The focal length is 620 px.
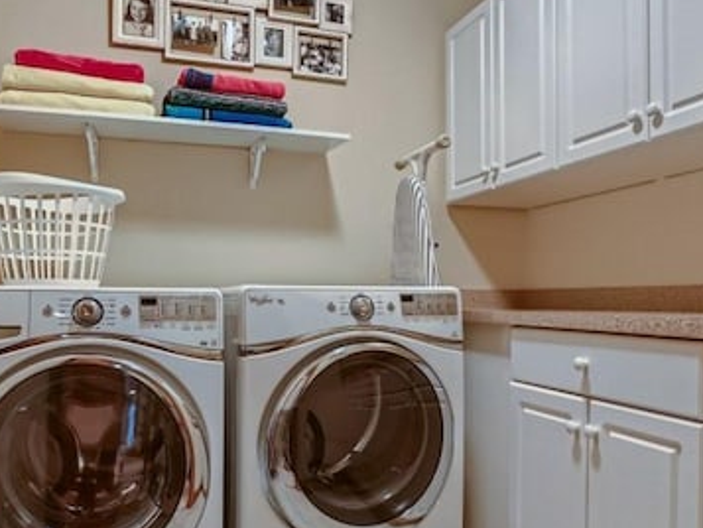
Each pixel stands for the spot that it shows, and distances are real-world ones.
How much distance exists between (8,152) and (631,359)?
79.6 inches

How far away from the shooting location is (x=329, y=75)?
248 cm

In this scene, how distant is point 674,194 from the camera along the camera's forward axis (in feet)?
6.67

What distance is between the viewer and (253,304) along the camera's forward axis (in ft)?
5.41

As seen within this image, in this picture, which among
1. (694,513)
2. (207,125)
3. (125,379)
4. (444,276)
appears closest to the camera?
(694,513)

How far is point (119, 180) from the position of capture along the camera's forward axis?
2199 mm

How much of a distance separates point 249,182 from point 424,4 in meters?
1.07

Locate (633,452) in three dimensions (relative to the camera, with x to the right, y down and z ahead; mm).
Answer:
(642, 433, 1445)

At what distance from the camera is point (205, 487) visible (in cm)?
154

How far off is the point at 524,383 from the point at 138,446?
1.09 metres

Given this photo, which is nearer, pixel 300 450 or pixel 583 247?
pixel 300 450

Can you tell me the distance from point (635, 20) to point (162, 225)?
1601 mm

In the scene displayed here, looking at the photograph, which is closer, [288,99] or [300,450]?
[300,450]

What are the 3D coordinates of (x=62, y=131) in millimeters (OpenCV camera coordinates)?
(-996, -454, 2104)

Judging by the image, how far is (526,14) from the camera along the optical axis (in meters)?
2.12

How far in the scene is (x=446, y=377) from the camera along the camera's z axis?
1.83 meters

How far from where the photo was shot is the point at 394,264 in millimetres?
2241

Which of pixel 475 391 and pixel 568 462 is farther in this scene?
pixel 475 391

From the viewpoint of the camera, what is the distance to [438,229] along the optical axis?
2.62m

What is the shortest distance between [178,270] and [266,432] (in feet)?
2.76

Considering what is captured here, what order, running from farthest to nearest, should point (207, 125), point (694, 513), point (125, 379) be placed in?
point (207, 125), point (125, 379), point (694, 513)

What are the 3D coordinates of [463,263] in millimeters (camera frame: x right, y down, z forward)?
(466, 0, 2647)

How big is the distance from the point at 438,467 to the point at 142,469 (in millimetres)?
837
